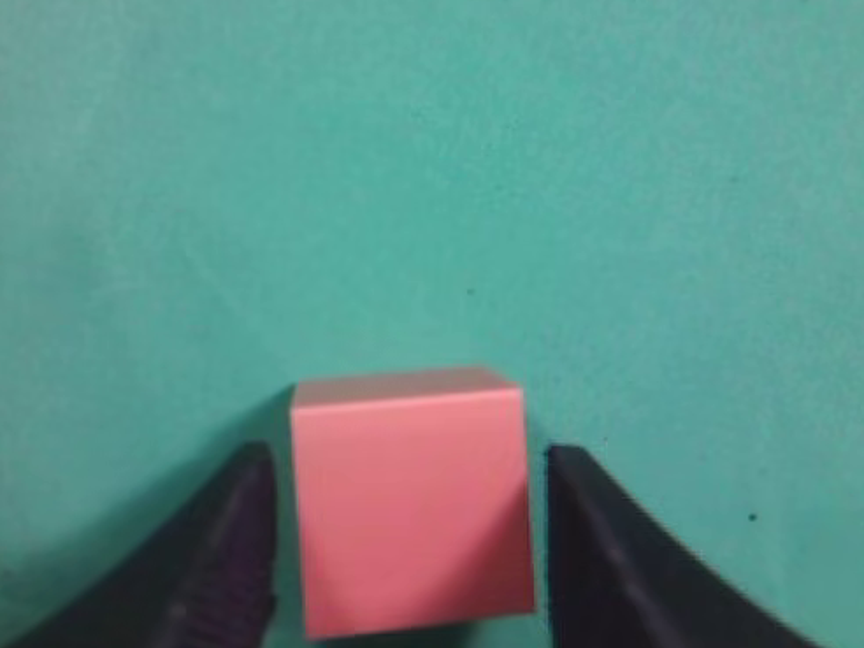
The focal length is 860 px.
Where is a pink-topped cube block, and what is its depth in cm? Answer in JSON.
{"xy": [411, 499], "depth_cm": 11.5}
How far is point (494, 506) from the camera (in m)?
0.116
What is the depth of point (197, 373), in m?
0.148
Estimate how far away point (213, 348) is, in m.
0.148
